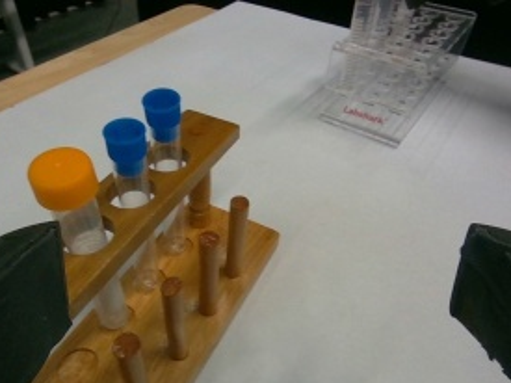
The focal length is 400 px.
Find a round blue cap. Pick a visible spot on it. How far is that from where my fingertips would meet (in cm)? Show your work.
Where the fingertips would meet: pixel (258, 246), depth ≈ 11.2 cm
Round blue cap: pixel (123, 131), depth ≈ 15.4 cm
Forward = object depth - fingertip depth = 15.4 - 11.2 = 4.2 cm
Right of the fingertips ≈ -4.7 cm
Down from the fingertips ≈ -4.2 cm
Straight-line distance = sqrt(forward^2 + right^2 + down^2) = sqrt(4.2^2 + (-4.7)^2 + (-4.2)^2) = 7.6 cm
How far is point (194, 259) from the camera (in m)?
0.25
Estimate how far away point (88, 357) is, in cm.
19.9
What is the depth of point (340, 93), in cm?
36.6
